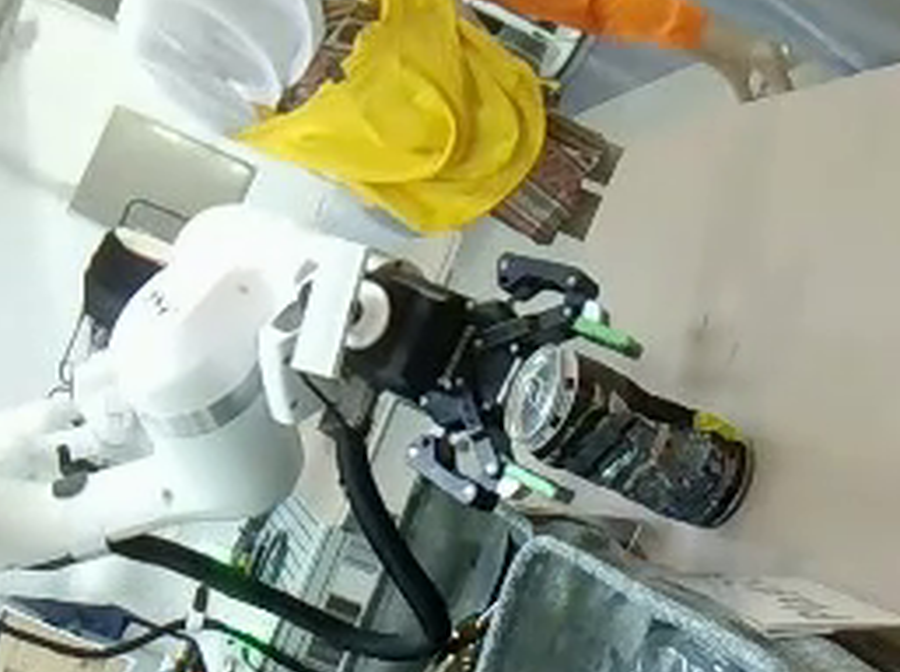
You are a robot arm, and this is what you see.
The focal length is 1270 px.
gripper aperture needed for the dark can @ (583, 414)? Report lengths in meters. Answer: I'd estimate 0.053 m.
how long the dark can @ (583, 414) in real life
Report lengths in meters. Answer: Roughly 0.140 m.
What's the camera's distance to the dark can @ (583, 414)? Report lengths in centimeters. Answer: Roughly 63.8 cm.
